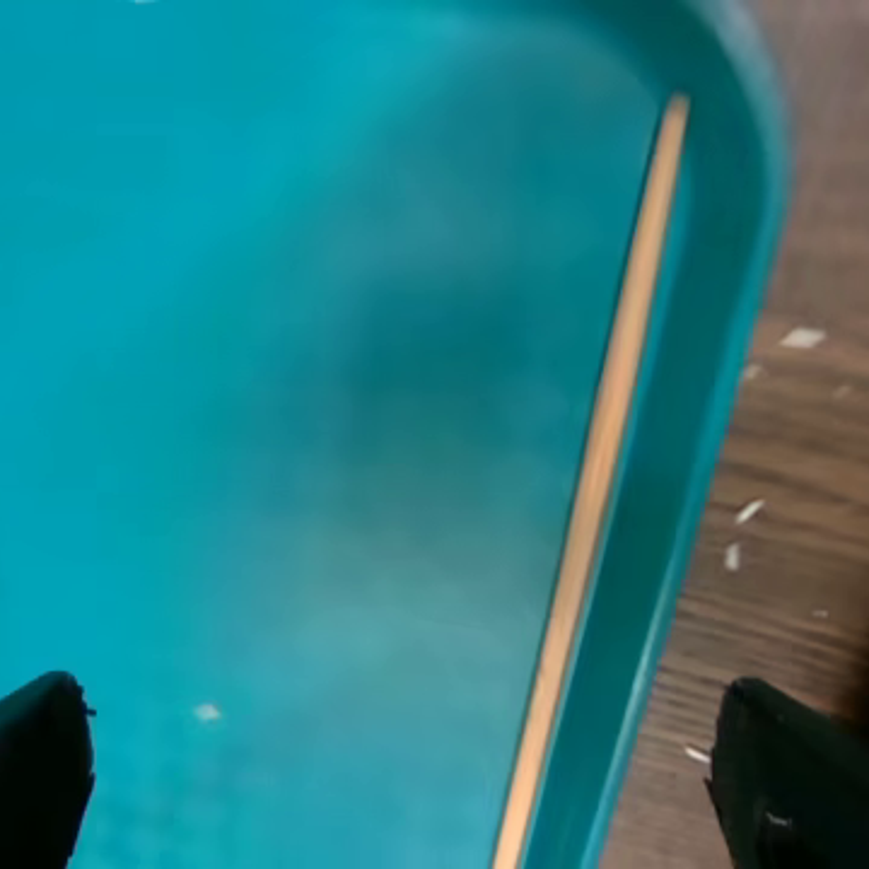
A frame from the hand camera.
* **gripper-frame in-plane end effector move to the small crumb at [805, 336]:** 8.2 cm to the right, 2.3 cm up.
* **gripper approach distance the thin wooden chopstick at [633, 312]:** 8.5 cm.
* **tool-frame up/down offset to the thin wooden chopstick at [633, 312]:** 2.7 cm up.
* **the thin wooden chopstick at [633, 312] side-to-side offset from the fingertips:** 4.8 cm to the right.
